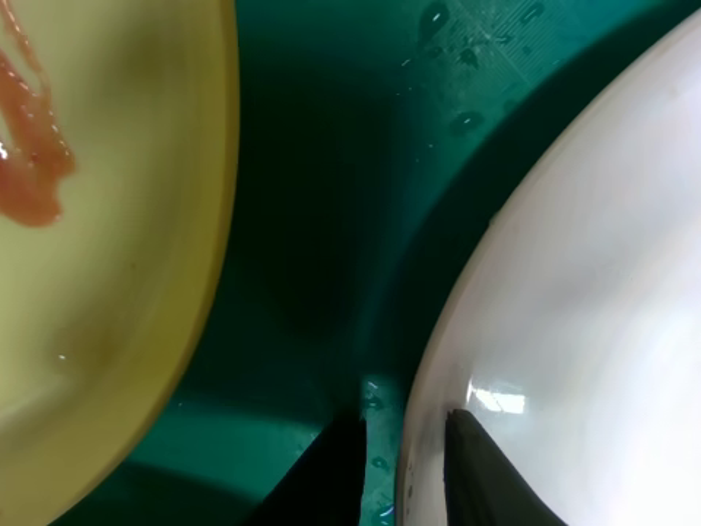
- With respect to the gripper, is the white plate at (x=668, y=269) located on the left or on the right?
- right
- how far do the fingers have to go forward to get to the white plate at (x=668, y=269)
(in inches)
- 0.6 in
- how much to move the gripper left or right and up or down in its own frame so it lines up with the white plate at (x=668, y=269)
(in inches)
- right: 2.1 in, up: 1.1 in
